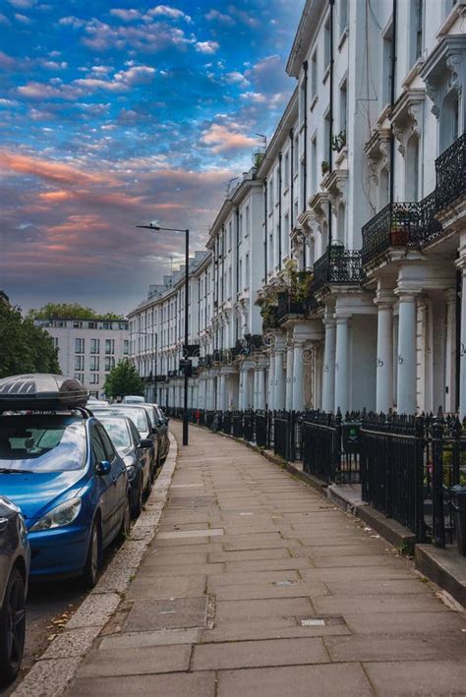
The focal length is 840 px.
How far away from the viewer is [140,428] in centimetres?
1850

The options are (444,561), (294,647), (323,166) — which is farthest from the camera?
(323,166)

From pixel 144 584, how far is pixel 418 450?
294 centimetres

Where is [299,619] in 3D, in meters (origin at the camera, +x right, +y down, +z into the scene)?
(0.50, 2.04, 6.31)

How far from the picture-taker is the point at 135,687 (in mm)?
5027

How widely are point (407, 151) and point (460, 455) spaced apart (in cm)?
1282

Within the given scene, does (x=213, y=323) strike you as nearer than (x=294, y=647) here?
No

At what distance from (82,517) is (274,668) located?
3.02 meters

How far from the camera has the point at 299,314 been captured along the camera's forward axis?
95.9ft

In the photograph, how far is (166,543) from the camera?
10266mm

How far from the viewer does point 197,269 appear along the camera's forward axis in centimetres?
7912

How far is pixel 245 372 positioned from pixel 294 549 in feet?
142

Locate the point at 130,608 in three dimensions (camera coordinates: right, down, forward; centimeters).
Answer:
(-86, 218, 705)

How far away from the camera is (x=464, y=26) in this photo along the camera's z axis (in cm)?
1542

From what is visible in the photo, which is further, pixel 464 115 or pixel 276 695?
pixel 464 115

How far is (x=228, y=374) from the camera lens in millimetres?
60125

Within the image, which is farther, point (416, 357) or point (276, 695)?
point (416, 357)

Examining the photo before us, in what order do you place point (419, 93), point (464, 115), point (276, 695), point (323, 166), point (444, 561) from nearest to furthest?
point (276, 695), point (444, 561), point (464, 115), point (419, 93), point (323, 166)

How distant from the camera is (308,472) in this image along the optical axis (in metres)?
16.8

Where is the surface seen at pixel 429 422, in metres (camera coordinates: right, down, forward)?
(2.08, 0.78, 8.93)

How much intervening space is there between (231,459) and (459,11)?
14.2 meters

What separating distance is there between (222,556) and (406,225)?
972 centimetres

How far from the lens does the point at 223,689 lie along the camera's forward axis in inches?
193
